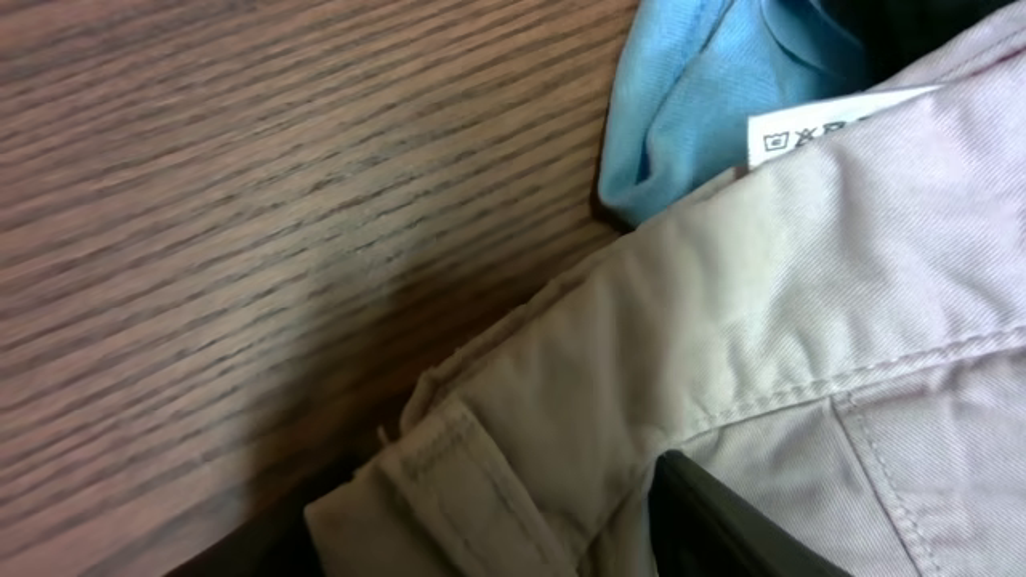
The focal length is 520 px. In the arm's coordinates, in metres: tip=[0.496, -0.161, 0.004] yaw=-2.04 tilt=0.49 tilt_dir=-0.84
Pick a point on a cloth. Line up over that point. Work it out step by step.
Cloth: pixel (781, 338)
Where the gripper would land: (507, 477)
Error right in the picture ≈ 0.056 m
Error up in the picture ≈ 0.024 m
Picture right, in the arm's axes = (cos(yaw), sin(yaw)) = (cos(-2.04), sin(-2.04)) = (-0.452, -0.892)
Picture up, in the arm's axes = (-sin(yaw), cos(yaw)) = (0.892, -0.452)
Move = error right × picture right + error up × picture up = 0.056 × (-0.452, -0.892) + 0.024 × (0.892, -0.452) = (-0.004, -0.061) m
New position = tip + move = (0.496, -0.161) + (-0.004, -0.061) = (0.492, -0.222) m
Length of the move = √((-0.004)² + (-0.061)²) = 0.061 m
Lined up before moving (within 0.02 m)? 0.061 ≥ 0.02, so no
